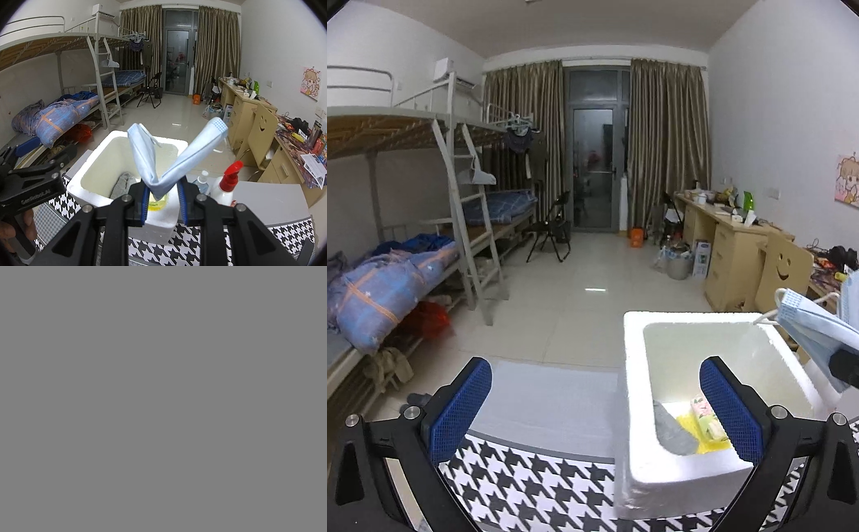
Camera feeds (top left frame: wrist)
Taking the blue face mask near (161, 182) as the reference, the spot at (235, 70) is farther away by 8.8 ft.
The straight-line distance between the spray bottle near (225, 186) and the blue face mask near (161, 182) is 0.5 ft.
Out of the spot at (179, 40) and the spot at (124, 172), the one further from the camera is the spot at (179, 40).
The spray bottle near (225, 186) sits 0.6 ft from the camera.
